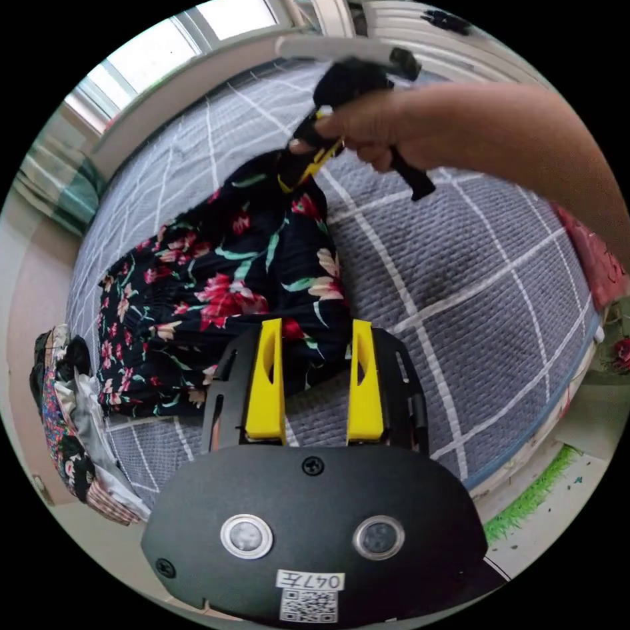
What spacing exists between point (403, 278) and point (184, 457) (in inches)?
16.05

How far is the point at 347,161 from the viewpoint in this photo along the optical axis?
24.4cm

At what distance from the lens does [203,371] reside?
0.190 m

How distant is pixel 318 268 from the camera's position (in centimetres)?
18.3

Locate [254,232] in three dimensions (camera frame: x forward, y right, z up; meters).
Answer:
(0.225, -0.079, 0.108)

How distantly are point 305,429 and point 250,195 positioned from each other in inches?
11.83

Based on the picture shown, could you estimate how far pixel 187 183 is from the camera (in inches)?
13.07

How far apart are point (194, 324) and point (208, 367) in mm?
52

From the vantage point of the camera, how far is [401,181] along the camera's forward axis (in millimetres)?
218

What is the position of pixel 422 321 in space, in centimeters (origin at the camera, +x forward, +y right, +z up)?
(18.4, 11.6, -0.6)

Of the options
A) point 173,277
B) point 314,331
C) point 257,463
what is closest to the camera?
point 257,463

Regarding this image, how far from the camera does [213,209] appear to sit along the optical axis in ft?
0.718

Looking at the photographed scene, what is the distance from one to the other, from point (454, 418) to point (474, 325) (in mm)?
109

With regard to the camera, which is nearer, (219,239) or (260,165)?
(260,165)

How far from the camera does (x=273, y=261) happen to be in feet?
0.687

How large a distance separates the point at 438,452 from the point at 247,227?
0.369 metres

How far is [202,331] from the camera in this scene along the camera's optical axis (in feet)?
0.590

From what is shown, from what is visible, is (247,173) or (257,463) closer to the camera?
(257,463)

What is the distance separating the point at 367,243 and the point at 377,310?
8.3 cm

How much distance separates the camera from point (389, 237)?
20.8 centimetres

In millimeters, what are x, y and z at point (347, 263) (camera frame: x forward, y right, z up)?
(213, 38, 61)

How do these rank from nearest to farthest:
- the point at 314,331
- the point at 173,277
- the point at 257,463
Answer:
1. the point at 257,463
2. the point at 314,331
3. the point at 173,277
